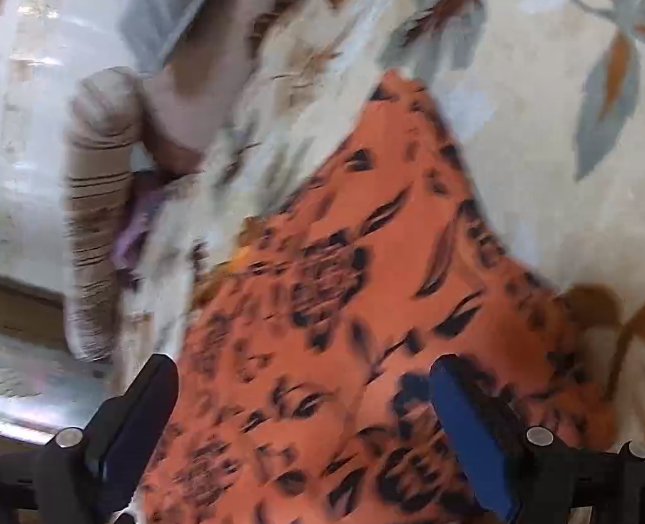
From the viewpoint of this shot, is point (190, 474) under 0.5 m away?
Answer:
Yes.
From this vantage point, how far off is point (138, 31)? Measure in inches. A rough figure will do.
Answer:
Point (138, 31) has a depth from the camera of 18 in.
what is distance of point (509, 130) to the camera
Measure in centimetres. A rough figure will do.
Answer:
Along the camera's viewing axis, point (509, 130) is 18 cm out.
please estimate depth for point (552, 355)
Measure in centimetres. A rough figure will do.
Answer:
From the lens, point (552, 355) is about 11 cm away.
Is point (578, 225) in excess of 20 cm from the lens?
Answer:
No.
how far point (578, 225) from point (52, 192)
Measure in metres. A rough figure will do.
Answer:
Straight-line distance, point (578, 225) to point (52, 192): 1.34 m.
